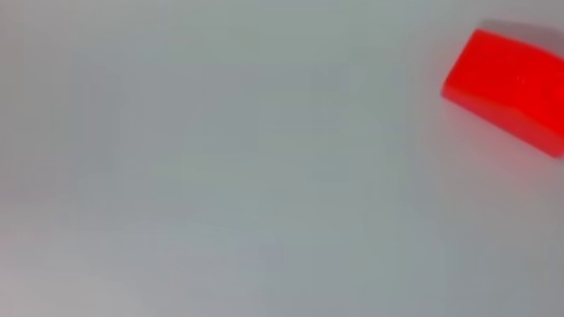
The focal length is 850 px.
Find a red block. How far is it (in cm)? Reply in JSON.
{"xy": [526, 89], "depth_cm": 18.7}
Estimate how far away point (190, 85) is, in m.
0.206
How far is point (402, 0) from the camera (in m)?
0.208
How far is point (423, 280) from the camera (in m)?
0.195
